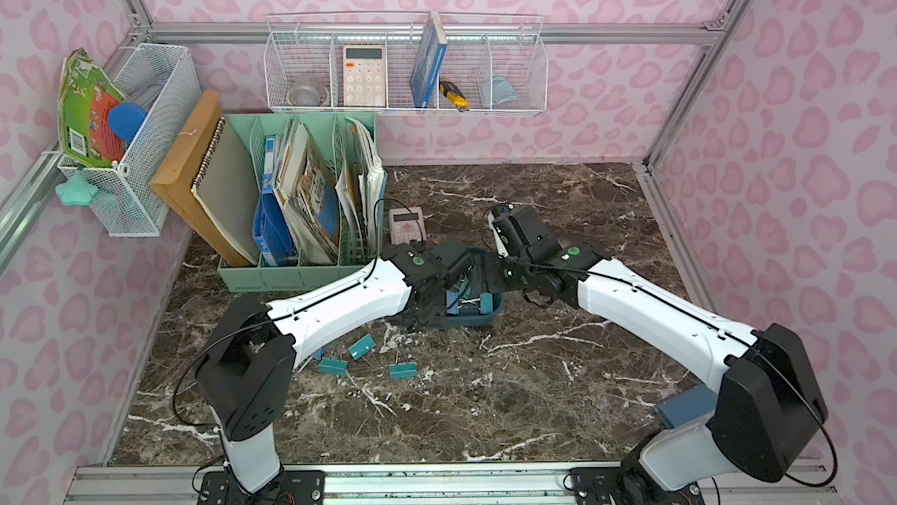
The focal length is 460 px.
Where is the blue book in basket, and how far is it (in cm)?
(432, 47), 86.9 cm
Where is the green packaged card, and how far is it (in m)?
(89, 94), 0.737 m
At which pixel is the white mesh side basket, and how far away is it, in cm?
(134, 194), 73.6 cm
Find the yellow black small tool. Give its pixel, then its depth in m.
(458, 99), 0.941 m
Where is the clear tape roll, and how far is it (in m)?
(301, 93), 0.978 m
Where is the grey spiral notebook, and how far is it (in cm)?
(228, 194), 86.6 cm
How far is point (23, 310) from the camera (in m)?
0.69
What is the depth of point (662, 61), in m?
1.05
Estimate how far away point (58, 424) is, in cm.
75.1
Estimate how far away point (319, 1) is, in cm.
94.3
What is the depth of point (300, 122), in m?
0.96
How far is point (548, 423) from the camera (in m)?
0.82
